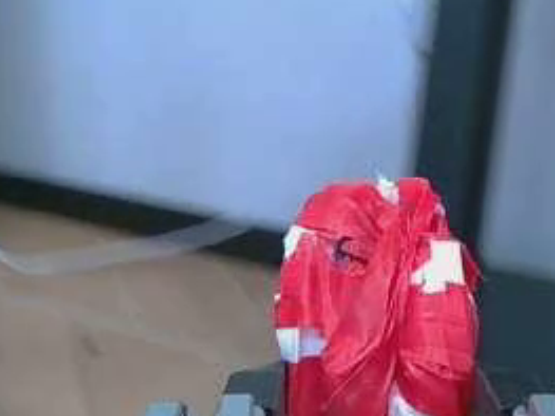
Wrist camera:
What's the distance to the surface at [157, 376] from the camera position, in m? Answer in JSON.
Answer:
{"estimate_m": 0.82}
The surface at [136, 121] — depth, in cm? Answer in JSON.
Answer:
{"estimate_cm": 114}
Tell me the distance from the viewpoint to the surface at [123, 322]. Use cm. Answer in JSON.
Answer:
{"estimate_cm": 94}
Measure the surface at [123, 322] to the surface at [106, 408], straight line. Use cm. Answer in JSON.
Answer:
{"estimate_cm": 18}
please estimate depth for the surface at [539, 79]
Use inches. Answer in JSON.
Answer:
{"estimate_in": 35}
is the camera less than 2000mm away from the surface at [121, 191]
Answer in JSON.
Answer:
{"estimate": true}
